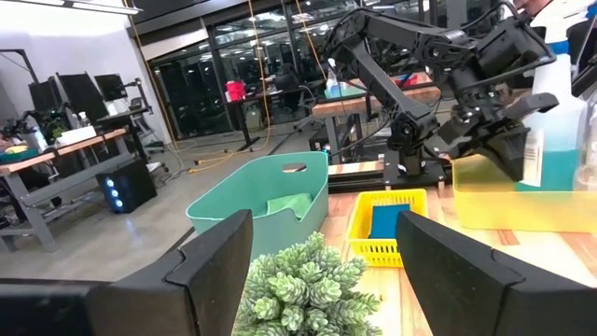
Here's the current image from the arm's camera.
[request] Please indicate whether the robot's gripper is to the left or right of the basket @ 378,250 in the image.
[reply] Left
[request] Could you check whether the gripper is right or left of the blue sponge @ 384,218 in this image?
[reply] Left
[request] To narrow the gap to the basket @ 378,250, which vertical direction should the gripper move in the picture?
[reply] Down
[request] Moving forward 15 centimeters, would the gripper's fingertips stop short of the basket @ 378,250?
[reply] Yep
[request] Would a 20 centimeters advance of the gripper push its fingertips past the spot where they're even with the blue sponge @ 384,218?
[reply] Nope
